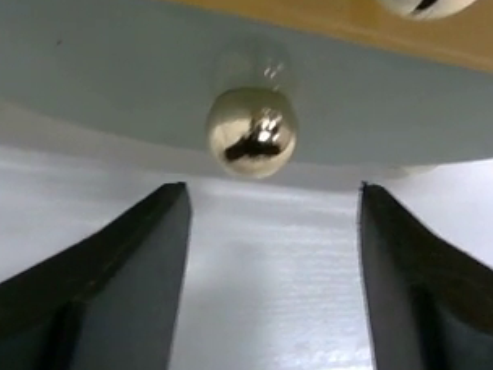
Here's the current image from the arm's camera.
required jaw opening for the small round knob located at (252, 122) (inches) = 0.9
